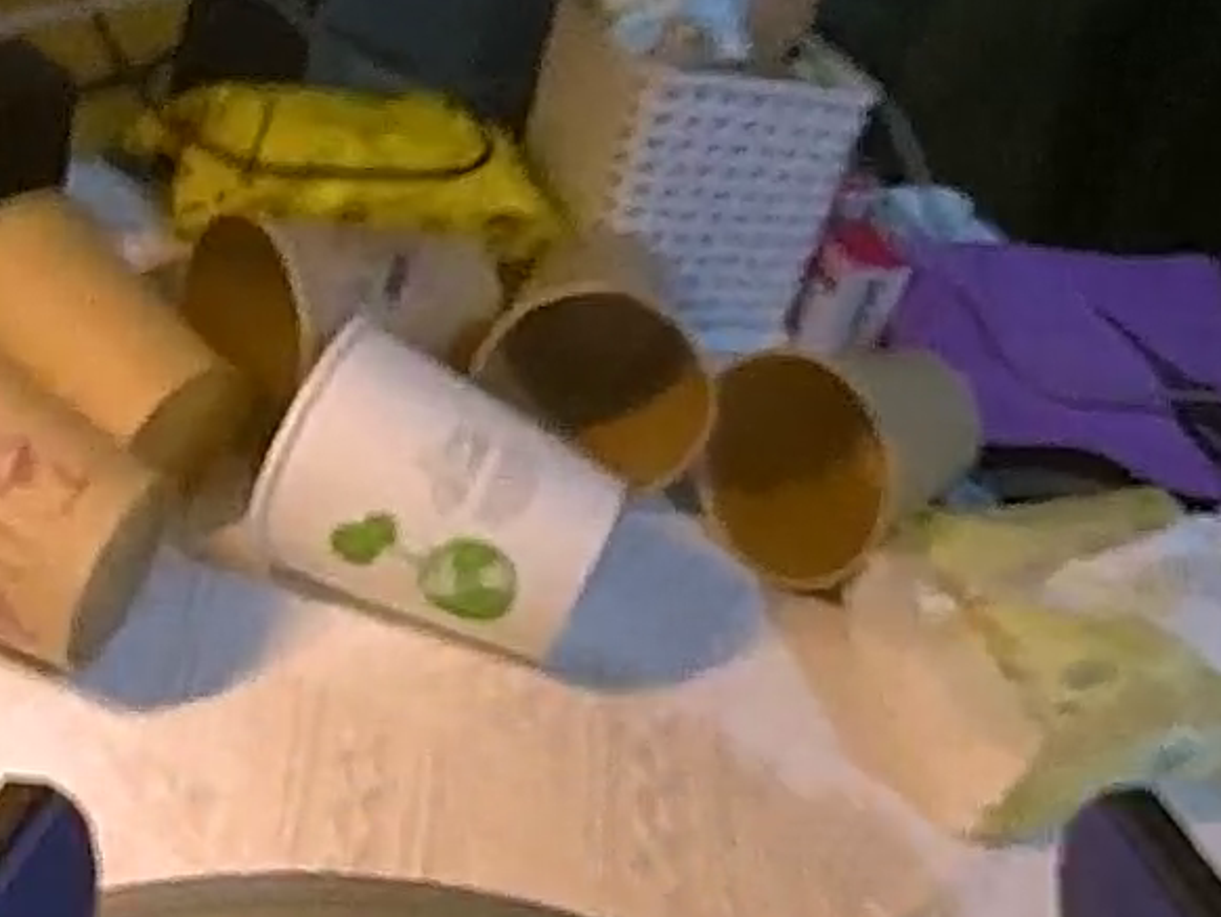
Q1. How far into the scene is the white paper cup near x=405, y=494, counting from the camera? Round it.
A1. about 12 in

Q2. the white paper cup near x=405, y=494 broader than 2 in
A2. yes

